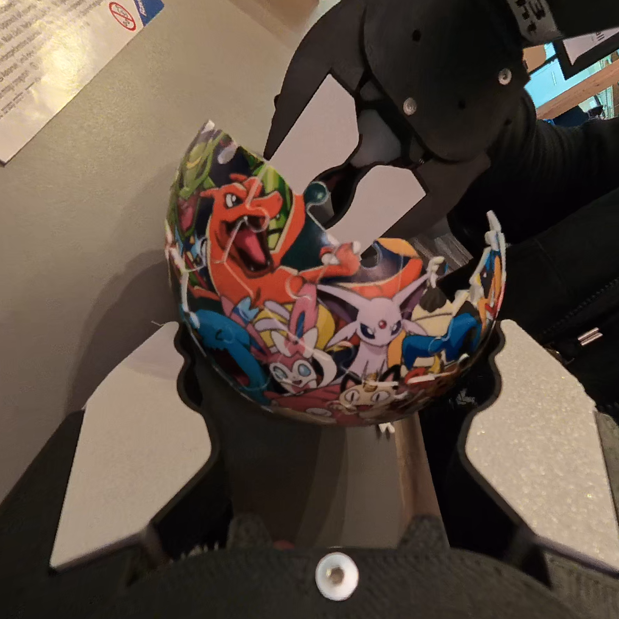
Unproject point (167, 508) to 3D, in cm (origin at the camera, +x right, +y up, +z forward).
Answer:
(-2.5, -3.7, 6.0)

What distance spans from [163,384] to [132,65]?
0.170m

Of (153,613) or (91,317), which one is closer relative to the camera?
(153,613)

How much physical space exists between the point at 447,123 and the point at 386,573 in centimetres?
16.1

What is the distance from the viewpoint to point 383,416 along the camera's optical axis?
11.0cm

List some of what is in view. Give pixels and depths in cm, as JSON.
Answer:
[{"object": "white printed instruction sheet", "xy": [20, 20], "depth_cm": 15.2}, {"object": "grey table", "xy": [42, 241], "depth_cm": 12.9}, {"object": "half-built puzzle ball", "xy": [310, 311], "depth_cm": 9.1}]

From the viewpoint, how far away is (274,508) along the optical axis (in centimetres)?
15.4

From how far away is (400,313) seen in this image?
0.092 meters

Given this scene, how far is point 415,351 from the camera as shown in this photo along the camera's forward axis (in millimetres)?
96

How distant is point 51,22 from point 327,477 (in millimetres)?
240

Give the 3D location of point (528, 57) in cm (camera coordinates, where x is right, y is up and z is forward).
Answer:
(100.8, 112.1, 158.5)

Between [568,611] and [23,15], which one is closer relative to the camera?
[568,611]

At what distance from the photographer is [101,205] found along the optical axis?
0.149 metres

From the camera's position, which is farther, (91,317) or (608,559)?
(91,317)

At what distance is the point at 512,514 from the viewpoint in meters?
0.054

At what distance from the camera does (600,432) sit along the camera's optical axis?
0.222 feet

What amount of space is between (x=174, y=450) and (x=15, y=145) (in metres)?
0.128

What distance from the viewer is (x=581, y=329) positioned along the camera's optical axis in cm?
22.3
